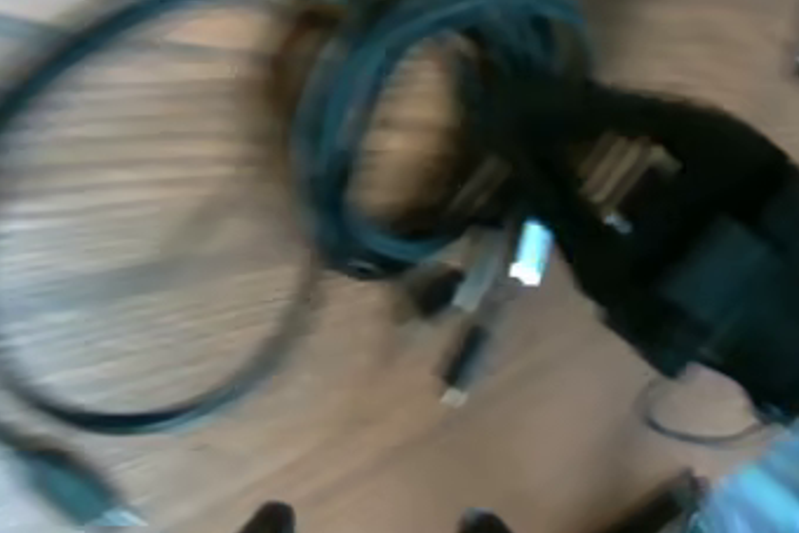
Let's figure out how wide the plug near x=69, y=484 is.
17 millimeters
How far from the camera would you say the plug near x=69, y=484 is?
227 millimeters
